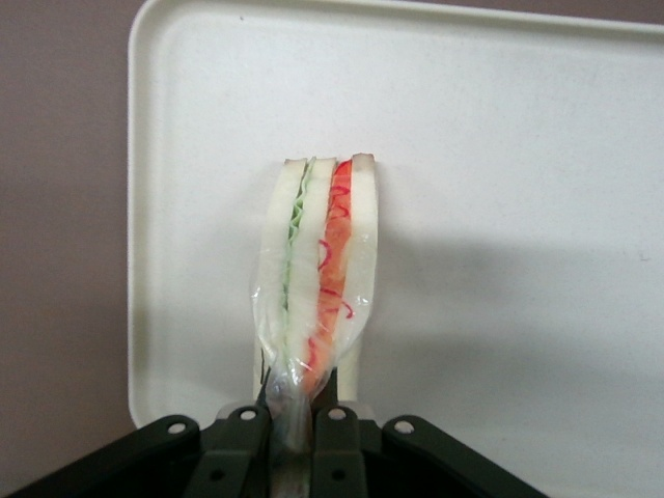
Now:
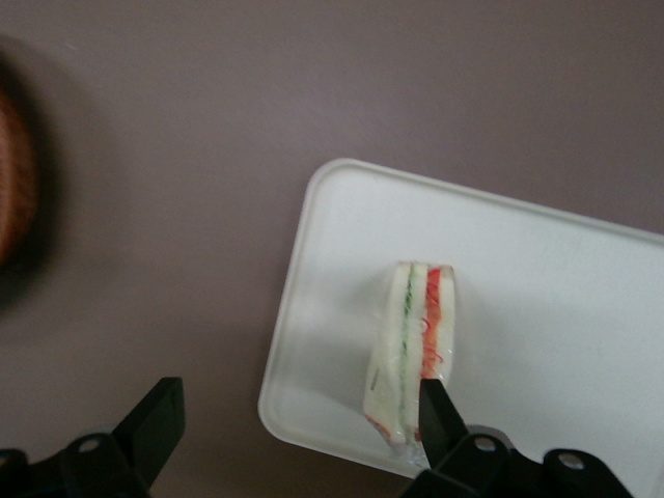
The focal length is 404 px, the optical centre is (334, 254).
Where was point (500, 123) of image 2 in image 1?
out of view
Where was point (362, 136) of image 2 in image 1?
out of view
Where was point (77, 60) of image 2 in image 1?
out of view
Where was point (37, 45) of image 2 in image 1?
out of view
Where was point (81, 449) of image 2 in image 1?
on the gripper
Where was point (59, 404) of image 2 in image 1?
out of view
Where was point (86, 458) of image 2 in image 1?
on the gripper
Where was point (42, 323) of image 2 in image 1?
out of view
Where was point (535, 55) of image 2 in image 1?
out of view
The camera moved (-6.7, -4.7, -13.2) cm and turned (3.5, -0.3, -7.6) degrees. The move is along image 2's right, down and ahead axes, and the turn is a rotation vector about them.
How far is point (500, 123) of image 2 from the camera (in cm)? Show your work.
In image 1: out of view, so can't triangulate
Depth: about 33.1 cm
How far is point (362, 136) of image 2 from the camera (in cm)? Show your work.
In image 1: out of view, so can't triangulate
Depth: about 34.4 cm
